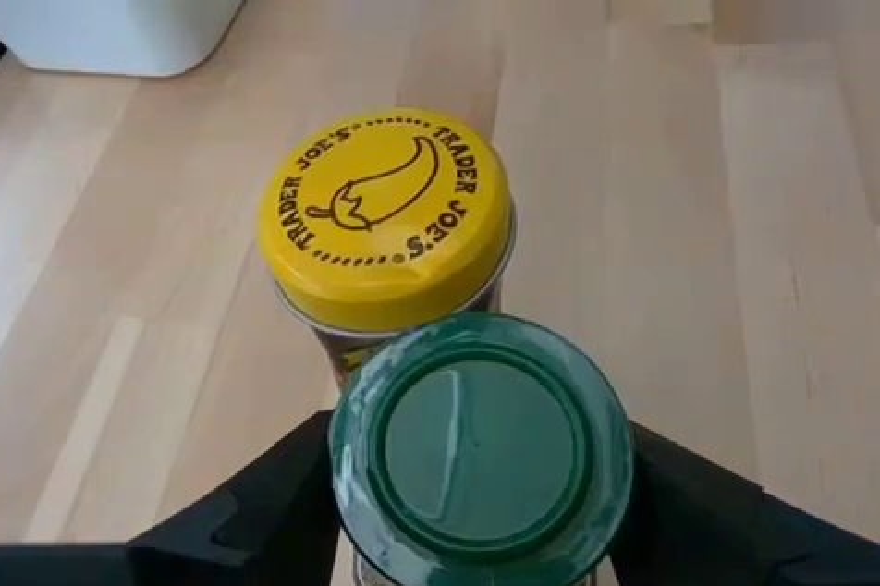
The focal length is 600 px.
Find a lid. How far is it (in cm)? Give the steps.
Pixel: (385, 204)
Endpoints: (275, 276), (500, 164)
Apparent size = sqrt((500 - 275)^2 + (276 - 164)^2) = 251 px
True size: about 4.5 cm
Distance = focal length * true size / apparent size = 600 * 4.5 / 251 = 10.8 cm
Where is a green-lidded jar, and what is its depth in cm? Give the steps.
Pixel: (485, 451)
Endpoints: (333, 459), (631, 486)
Apparent size = sqrt((631 - 333)^2 + (486 - 459)^2) = 299 px
True size: about 4.2 cm
Distance = focal length * true size / apparent size = 600 * 4.2 / 299 = 8.4 cm
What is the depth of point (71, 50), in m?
0.31
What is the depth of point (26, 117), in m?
0.31
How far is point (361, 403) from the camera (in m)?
0.09
